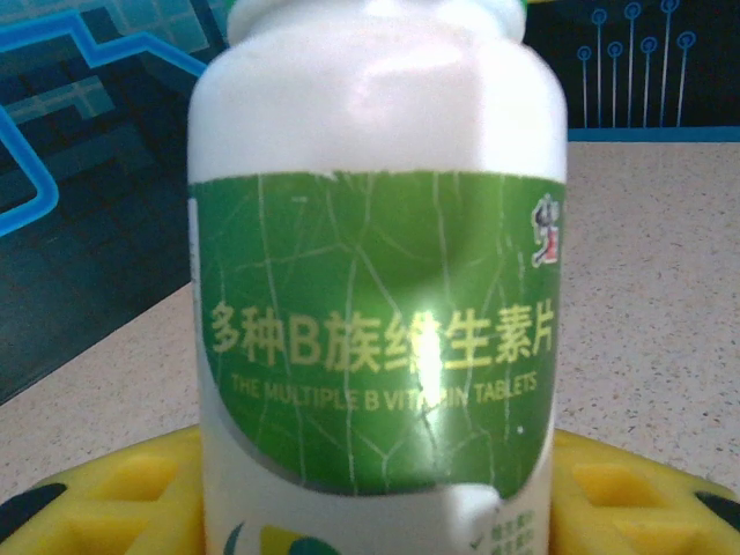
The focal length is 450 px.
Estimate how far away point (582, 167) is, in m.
0.508
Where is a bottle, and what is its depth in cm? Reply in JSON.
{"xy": [376, 147], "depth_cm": 4.3}
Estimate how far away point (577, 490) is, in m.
0.062
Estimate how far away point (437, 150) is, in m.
0.044
